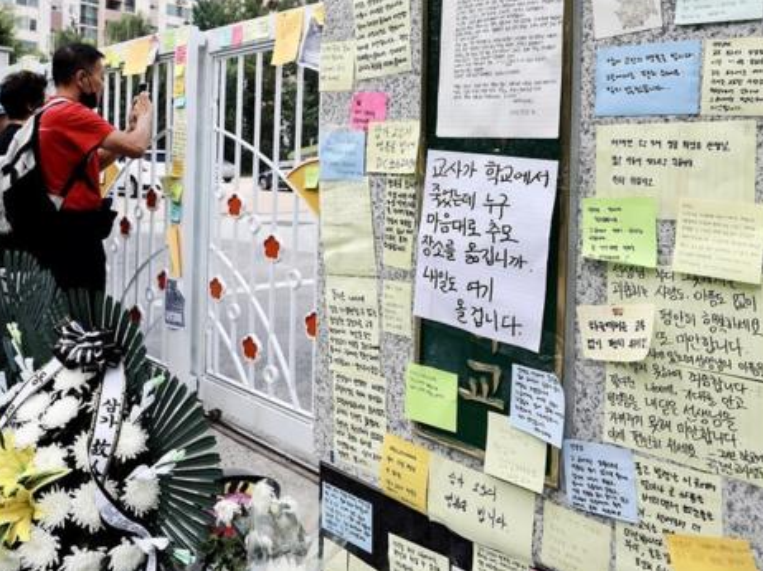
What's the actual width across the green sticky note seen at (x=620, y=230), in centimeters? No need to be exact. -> 10 cm
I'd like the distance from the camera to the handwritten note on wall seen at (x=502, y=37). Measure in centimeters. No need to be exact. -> 153 cm
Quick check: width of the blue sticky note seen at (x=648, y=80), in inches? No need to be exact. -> 4 in
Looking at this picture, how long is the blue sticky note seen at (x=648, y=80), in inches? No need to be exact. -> 5 in
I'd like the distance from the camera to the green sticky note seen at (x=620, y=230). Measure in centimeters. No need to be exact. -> 141 cm
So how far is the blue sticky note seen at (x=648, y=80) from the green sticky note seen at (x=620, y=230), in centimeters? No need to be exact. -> 20 cm
